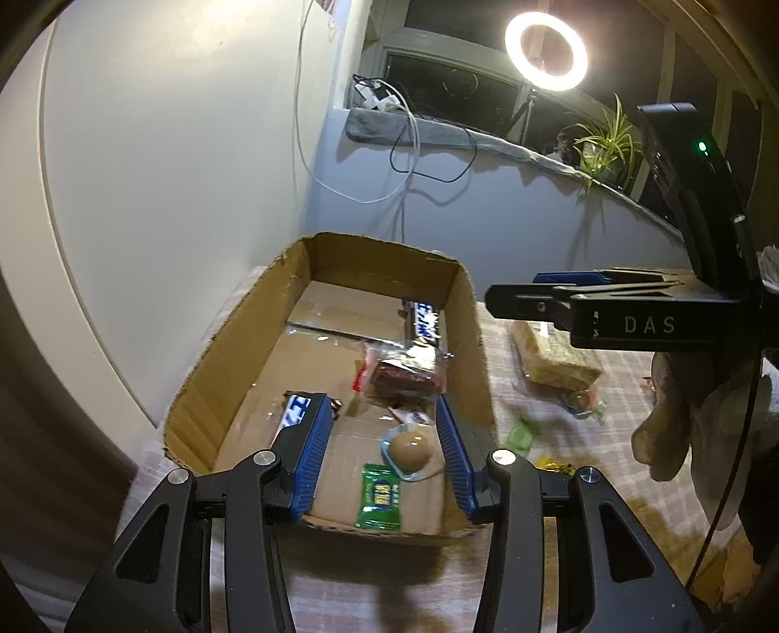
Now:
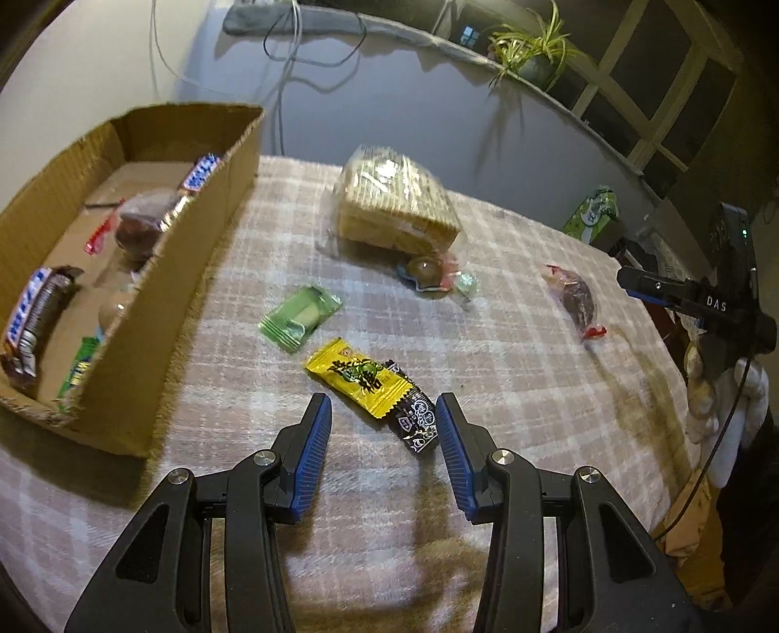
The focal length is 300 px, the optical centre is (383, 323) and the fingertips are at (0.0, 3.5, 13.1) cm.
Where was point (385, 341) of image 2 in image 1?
[564, 452]
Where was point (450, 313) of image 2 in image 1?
[593, 427]
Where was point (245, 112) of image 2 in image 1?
[443, 263]
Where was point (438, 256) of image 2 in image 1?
[589, 391]
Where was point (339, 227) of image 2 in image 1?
[529, 373]
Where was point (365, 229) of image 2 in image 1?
[550, 376]
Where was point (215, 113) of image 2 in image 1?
[413, 257]
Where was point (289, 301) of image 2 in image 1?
[514, 431]
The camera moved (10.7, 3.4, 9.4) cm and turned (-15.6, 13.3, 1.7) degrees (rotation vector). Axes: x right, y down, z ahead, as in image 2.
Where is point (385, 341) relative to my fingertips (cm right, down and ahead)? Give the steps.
In image 1: (564, 452)
Lens distortion: too large to triangulate
Depth by eye ≈ 17.3 cm
Right of the camera = (x − centre x) × depth / focal length = (385 − 383) × 17.3 / 300 = 0.1 cm
Down from the camera = (y − centre y) × depth / focal length = (341 − 323) × 17.3 / 300 = 1.0 cm
From the fingertips = (right, down, depth) − fingertips = (0.1, 1.0, 17.3) − (0.0, 3.5, 13.1) = (0.1, -2.5, 4.2) cm
Is that point where the fingertips would close? no
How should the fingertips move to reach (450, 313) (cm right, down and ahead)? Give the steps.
In image 1: (593, 427)
Lens distortion: too large to triangulate
Depth by eye ≈ 20.4 cm
Right of the camera = (x − centre x) × depth / focal length = (450 − 383) × 20.4 / 300 = 4.6 cm
Down from the camera = (y − centre y) × depth / focal length = (313 − 323) × 20.4 / 300 = -0.7 cm
From the fingertips = (right, down, depth) − fingertips = (4.6, -0.7, 20.4) − (0.0, 3.5, 13.1) = (4.6, -4.2, 7.3) cm
Is that point where the fingertips would close? no
